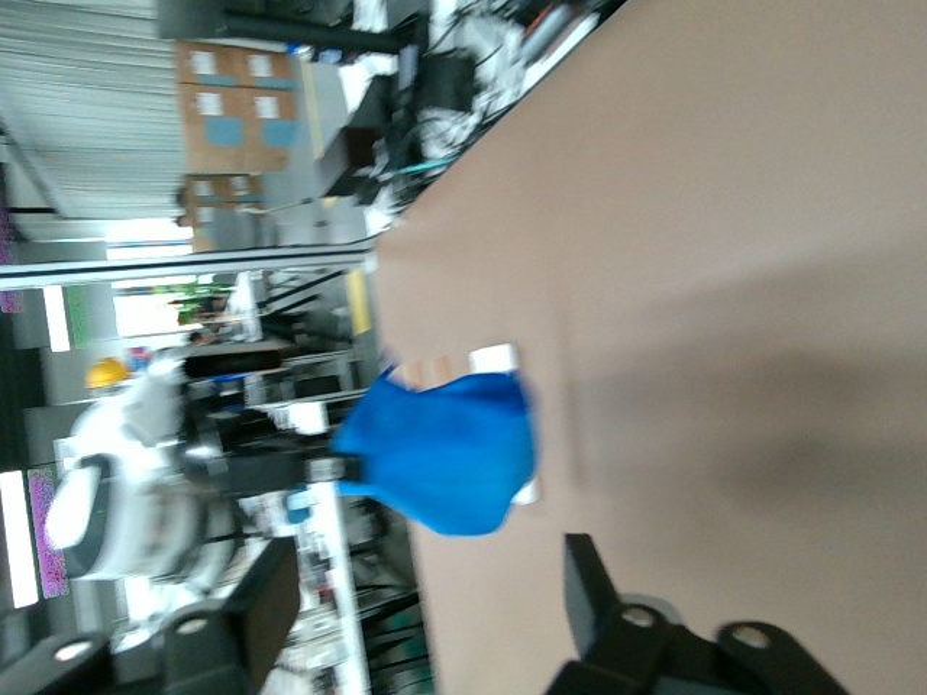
distance camera the towel at [442, 453]
(Unit: mm) No need to be exact.
Answer: 425 mm
